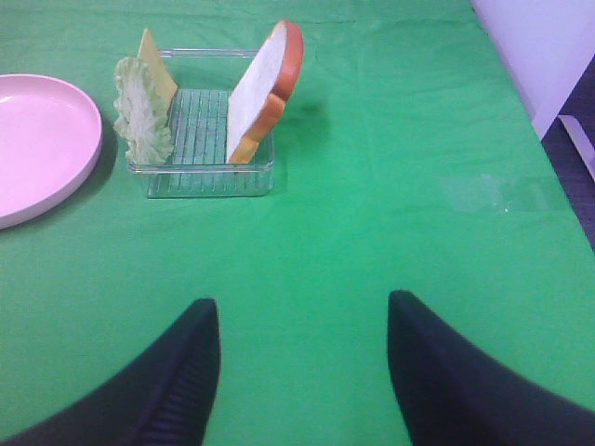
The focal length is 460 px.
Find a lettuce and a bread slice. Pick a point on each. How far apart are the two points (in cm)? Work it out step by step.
Lettuce: pixel (141, 123), depth: about 44.1 cm
Bread slice: pixel (263, 90), depth: about 43.3 cm
Difference in the image plane: about 11.9 cm
Depth difference = 44.1 - 43.3 = 0.8 cm
Distance = sqrt(difference in the image plane^2 + depth difference^2) = sqrt(11.9^2 + 0.8^2) = 11.9 cm
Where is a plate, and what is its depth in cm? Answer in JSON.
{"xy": [50, 121], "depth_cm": 50.1}
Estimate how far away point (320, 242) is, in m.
0.429
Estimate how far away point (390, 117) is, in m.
0.554
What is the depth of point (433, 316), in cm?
10.2
